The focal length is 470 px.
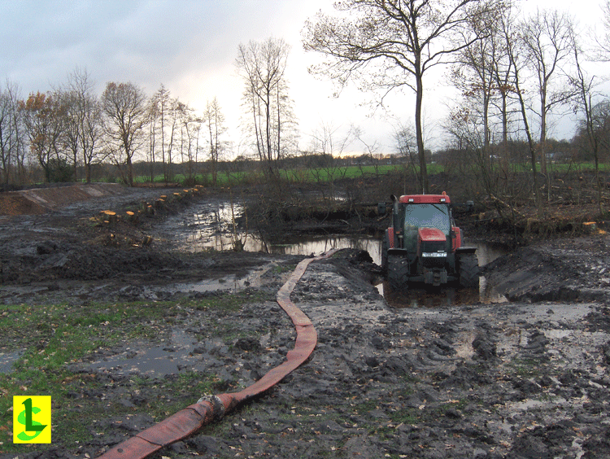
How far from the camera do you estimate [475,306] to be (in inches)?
372

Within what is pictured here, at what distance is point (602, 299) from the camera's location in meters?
9.23

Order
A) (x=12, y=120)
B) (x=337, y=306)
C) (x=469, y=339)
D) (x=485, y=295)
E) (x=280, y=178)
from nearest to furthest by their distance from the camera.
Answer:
(x=469, y=339)
(x=337, y=306)
(x=485, y=295)
(x=280, y=178)
(x=12, y=120)

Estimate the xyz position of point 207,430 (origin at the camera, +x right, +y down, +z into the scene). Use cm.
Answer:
(-87, 179, 419)

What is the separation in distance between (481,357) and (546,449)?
223 centimetres

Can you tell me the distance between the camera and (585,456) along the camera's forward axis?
3.71m

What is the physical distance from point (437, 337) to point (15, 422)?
530cm

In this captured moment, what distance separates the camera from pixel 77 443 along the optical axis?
12.3 feet

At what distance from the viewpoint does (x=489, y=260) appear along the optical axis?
1708cm

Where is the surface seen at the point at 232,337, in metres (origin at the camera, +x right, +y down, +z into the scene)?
(-1.08, 1.59, 6.96)

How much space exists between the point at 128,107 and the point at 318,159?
77.5ft

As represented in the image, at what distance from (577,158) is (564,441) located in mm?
29495

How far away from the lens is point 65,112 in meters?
40.9

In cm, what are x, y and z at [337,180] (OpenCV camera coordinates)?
(330, -493, 4712)

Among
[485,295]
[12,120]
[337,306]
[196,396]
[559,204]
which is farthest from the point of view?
[12,120]

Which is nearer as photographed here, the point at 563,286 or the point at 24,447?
the point at 24,447

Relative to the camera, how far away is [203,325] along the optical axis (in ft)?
24.9

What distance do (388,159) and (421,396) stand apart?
28611mm

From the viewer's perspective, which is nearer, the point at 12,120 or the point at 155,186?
the point at 12,120

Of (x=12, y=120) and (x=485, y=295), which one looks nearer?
(x=485, y=295)

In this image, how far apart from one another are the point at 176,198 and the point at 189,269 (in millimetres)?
22860

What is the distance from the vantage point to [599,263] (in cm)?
1155

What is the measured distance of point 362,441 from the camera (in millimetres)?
4027
